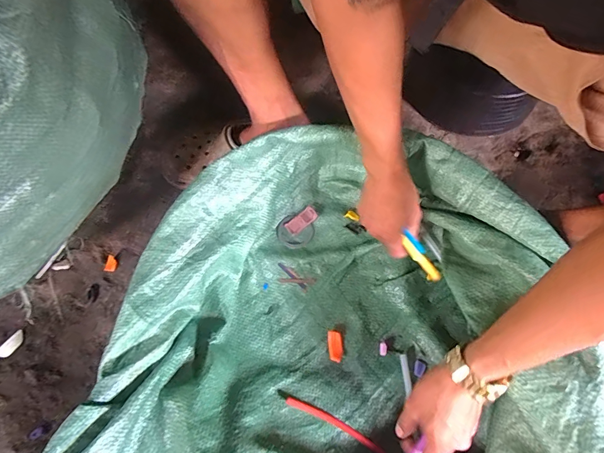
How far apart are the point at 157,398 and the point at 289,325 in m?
0.197

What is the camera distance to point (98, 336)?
0.592 metres

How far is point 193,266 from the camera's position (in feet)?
1.702

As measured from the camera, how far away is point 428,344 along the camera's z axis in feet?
1.770

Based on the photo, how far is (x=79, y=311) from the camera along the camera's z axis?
608 millimetres

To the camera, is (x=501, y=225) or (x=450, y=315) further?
(x=450, y=315)

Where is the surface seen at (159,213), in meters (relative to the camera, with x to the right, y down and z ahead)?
(-0.236, -0.021, 0.640)

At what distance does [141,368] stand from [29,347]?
0.242 m

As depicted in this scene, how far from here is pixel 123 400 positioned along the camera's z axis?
46.6 cm

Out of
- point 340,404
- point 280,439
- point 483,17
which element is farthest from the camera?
point 340,404

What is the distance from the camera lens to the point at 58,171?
1.373 ft

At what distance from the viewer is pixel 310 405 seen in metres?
0.516

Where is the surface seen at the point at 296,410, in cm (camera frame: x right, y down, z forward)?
(-0.6, 25.0, 50.8)

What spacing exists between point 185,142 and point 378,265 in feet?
1.233

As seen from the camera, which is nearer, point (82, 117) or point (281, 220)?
point (82, 117)

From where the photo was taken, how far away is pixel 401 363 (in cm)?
53.3

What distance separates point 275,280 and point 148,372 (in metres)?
0.212

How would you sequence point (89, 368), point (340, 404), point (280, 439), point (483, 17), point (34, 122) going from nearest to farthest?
point (34, 122) → point (483, 17) → point (280, 439) → point (340, 404) → point (89, 368)

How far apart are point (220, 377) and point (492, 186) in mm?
433

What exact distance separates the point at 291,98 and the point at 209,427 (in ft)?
1.459

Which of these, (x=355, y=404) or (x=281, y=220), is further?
(x=281, y=220)

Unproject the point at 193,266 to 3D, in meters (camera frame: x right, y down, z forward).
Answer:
(-0.146, 0.054, 0.519)

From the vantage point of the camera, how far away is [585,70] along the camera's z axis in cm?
36.6
